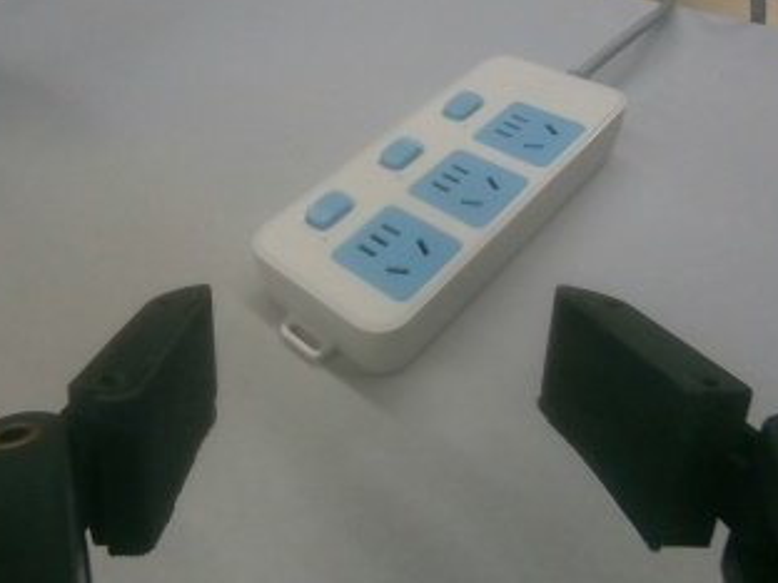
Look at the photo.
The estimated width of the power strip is 7.3 cm.
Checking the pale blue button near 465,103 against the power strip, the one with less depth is the power strip.
